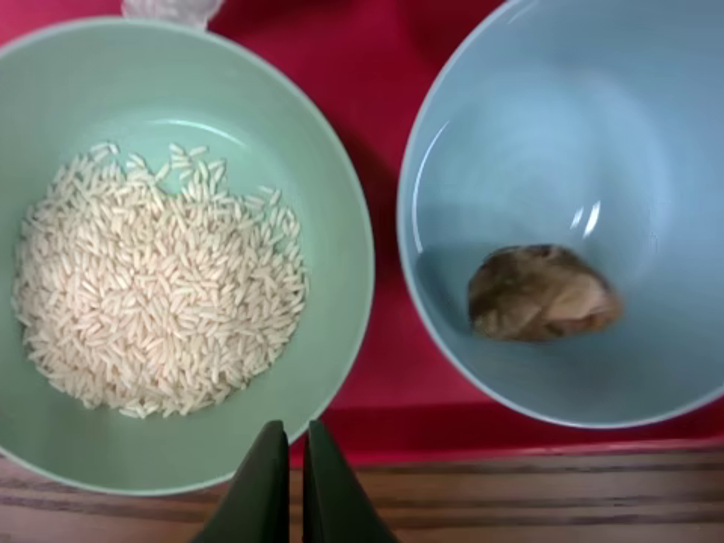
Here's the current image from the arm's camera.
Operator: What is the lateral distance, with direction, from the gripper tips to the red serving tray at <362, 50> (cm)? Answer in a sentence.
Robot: The horizontal offset in the image from the tool tip to the red serving tray at <362, 50> is 2.1 cm to the right.
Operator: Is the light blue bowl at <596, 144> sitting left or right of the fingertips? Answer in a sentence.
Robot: To center on the light blue bowl at <596, 144>, the arm must translate right.
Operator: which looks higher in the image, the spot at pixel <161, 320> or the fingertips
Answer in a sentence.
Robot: The spot at pixel <161, 320> is higher in the image.
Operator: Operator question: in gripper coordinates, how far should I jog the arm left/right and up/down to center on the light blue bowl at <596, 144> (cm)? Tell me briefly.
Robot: You'd move 10.2 cm to the right and 3.9 cm up.
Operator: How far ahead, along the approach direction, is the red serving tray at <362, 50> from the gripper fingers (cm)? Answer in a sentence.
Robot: The forward offset of the red serving tray at <362, 50> from the gripper's fingertips along the approach axis is 10.6 cm.
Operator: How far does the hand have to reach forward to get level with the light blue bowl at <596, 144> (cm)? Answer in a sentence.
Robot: Measured along the approach axis, the fingertips are short of the light blue bowl at <596, 144> by 9.9 cm.
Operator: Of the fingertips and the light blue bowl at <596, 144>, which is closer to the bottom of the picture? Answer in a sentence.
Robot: The fingertips are nearer the bottom of the picture than the light blue bowl at <596, 144>.
